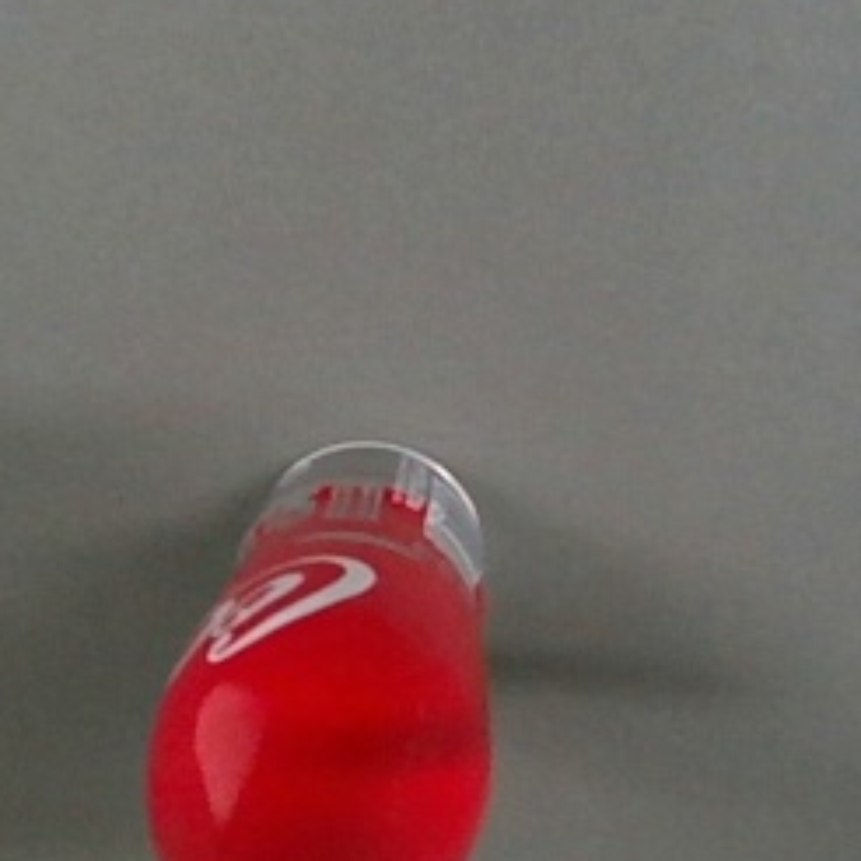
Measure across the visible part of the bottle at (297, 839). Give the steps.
Real size: about 4.4 cm
Edge pixels: (152, 822), (465, 860)
Apparent size = sqrt((465 - 152)^2 + (860 - 822)^2) = 315 px
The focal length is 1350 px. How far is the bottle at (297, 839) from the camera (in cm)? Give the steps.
Depth = focal length * real size / apparent size = 1350 * 4.4 / 315 = 18.9 cm
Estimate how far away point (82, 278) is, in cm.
28.8
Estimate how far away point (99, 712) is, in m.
0.315
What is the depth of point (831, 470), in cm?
29.6
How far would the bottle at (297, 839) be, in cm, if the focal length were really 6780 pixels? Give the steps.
Depth = focal length * real size / apparent size = 6780 * 4.4 / 315 = 94.7 cm
